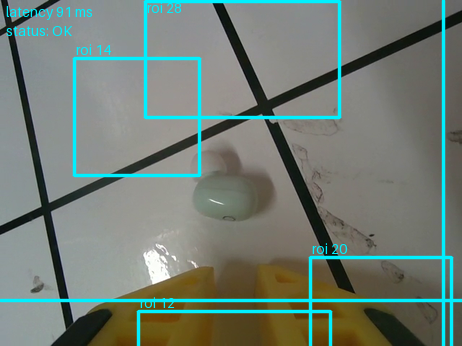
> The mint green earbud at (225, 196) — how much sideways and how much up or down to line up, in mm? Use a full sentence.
For the TCP to aim directly at the mint green earbud at (225, 196), the required in-plane correction is 4 mm left and 26 mm up.
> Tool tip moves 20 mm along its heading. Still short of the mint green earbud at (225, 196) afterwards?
No.
